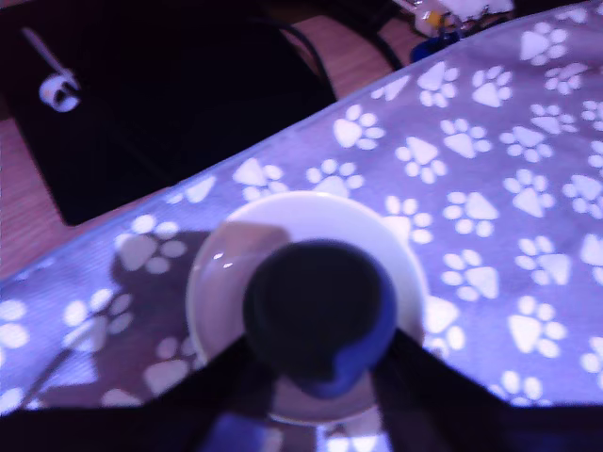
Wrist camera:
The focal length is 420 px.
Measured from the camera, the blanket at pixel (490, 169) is 27.6 cm away.
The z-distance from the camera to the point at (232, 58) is 28.4 cm.
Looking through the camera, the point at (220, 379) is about 8.8 cm away.
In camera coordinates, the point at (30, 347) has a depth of 18.6 cm.
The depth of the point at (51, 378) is 18.5 cm.
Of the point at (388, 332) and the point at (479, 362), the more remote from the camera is the point at (479, 362).
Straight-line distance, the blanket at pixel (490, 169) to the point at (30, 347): 27.1 cm.
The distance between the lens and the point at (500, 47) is 28.5 cm.
